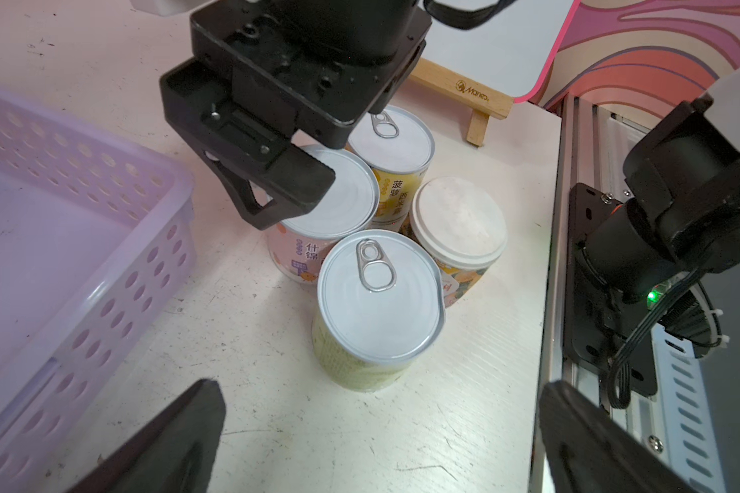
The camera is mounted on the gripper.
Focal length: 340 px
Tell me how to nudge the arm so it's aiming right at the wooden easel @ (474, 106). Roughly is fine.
right by 100 millimeters / up by 19 millimeters

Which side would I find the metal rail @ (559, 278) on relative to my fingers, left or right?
right

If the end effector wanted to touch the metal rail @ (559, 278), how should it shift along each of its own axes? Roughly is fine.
right by 159 millimeters / down by 97 millimeters / forward by 176 millimeters

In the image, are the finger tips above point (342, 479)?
yes

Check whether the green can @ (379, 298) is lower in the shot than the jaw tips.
no

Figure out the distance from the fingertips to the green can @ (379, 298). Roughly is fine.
90 millimeters

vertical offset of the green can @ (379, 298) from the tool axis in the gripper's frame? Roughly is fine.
down by 37 millimeters

